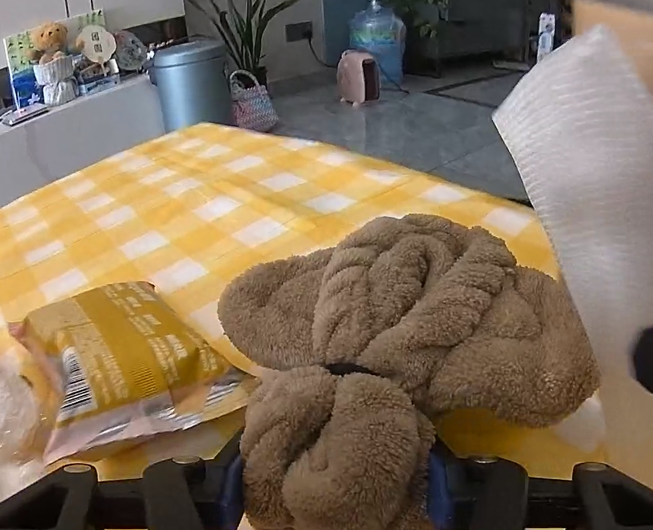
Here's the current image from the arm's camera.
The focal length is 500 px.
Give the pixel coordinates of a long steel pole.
I can't see the long steel pole here.

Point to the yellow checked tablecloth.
(x=177, y=207)

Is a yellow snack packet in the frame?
yes

